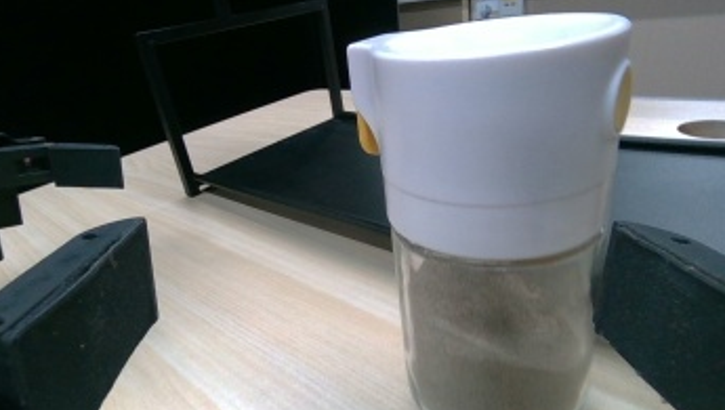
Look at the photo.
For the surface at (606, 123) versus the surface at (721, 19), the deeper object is the surface at (721, 19).
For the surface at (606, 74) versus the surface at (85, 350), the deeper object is the surface at (606, 74).
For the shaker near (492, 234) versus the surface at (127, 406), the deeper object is the surface at (127, 406).
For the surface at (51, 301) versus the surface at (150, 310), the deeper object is the surface at (150, 310).
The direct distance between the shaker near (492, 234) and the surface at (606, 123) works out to 4 cm.
